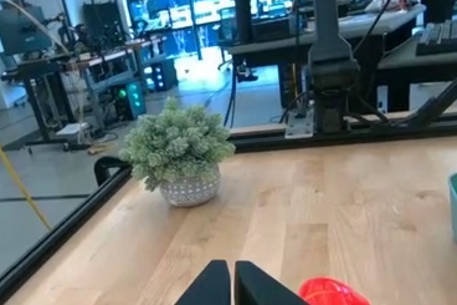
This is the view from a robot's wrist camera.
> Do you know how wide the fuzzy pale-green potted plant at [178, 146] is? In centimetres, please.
The fuzzy pale-green potted plant at [178, 146]: about 13.0 cm.
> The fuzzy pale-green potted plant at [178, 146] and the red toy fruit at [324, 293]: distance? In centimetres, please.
Roughly 28.4 cm.
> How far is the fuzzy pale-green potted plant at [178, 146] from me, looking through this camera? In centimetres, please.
51.6 cm or so.
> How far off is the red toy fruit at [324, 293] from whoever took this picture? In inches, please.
12.0 in from the camera.
